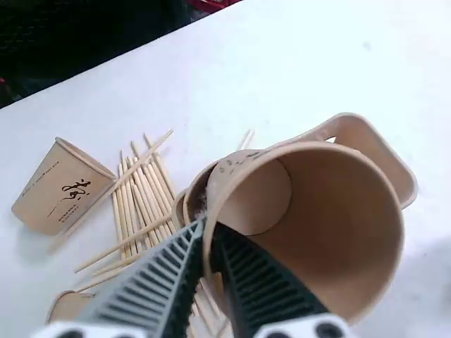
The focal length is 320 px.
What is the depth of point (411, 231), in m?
0.337
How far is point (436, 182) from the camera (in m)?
0.349
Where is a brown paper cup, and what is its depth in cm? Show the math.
Location: (69, 179)
Edges: (33, 175), (86, 208)
Size in pixels = sqrt((86 - 33)^2 + (208 - 175)^2) = 62 px
True size ≈ 6.2 cm
Distance from the camera = focal length * true size / size in pixels = 320 * 6.2 / 62 = 32.0 cm
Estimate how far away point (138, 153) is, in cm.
35.8
